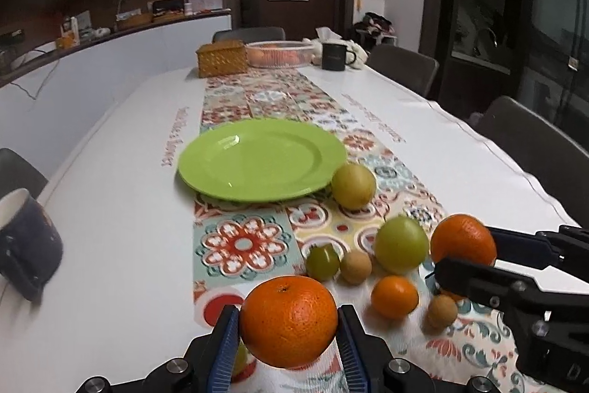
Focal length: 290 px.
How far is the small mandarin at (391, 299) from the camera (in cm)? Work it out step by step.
Actual size ≈ 3.5 cm
Opposite edges: (378, 315), (409, 280)
Apparent size = √((409 - 378)² + (315 - 280)²) = 47 px
Distance from the camera = focal length × actual size / apparent size = 290 × 3.5 / 47 = 21.6 cm
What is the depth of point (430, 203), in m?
0.321
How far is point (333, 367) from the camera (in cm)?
18.7
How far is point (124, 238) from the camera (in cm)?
27.8
